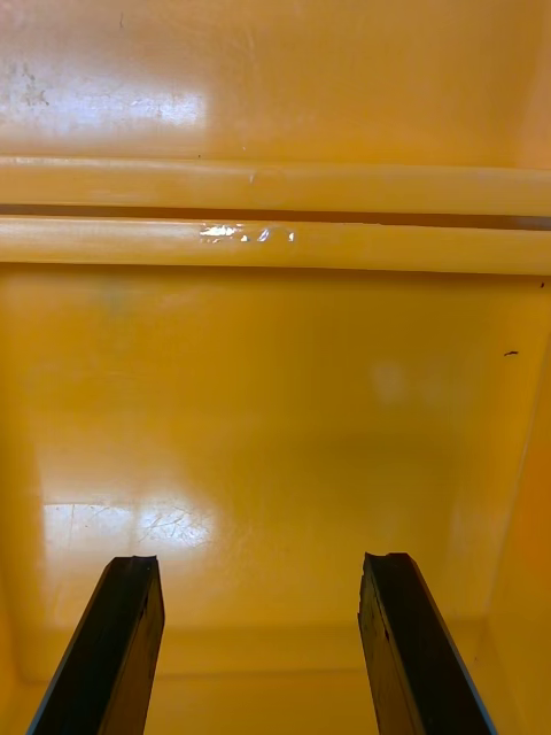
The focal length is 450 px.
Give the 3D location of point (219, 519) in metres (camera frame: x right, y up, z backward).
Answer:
(-0.025, -0.093, -0.257)

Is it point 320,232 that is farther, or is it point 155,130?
point 155,130

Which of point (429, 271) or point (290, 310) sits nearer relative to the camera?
point (429, 271)

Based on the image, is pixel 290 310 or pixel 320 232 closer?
pixel 320 232

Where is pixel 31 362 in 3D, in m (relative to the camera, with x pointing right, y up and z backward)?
(-0.116, -0.003, -0.223)

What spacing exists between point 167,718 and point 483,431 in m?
0.258

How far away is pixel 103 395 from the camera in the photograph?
9.07 inches

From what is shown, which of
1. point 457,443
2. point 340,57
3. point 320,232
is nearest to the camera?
point 320,232

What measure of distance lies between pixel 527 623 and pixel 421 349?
0.172 m

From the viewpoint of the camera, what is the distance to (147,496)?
25.0 centimetres

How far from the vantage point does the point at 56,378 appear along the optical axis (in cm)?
22.7

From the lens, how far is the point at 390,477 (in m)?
0.255

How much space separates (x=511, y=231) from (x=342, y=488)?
161 mm

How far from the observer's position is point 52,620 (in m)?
0.272

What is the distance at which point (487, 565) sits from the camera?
278mm

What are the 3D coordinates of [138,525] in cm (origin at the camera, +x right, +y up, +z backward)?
(-7.2, -9.6, -25.5)

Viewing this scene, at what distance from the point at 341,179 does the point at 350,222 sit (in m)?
0.014

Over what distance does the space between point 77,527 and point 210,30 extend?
0.256 metres

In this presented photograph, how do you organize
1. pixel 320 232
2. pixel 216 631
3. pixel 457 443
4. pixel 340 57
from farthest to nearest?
pixel 216 631 → pixel 457 443 → pixel 340 57 → pixel 320 232

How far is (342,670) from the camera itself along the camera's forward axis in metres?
0.296

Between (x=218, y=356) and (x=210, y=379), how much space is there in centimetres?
1.3

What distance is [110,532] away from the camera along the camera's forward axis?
0.838ft

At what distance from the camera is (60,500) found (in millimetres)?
248
